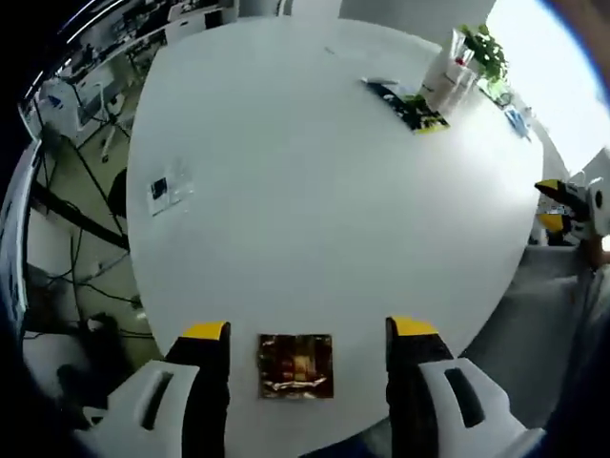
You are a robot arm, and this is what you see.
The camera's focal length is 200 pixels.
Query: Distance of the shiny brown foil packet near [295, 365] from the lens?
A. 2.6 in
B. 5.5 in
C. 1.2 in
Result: B
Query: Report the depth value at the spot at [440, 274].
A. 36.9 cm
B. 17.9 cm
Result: B
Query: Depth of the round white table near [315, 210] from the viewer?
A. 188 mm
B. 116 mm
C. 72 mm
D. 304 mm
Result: A
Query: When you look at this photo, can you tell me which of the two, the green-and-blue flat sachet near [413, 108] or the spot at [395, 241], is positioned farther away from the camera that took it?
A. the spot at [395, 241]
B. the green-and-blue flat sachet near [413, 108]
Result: B
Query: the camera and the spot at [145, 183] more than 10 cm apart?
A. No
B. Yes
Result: B
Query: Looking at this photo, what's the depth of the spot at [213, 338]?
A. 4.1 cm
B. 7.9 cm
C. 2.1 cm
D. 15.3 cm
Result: B
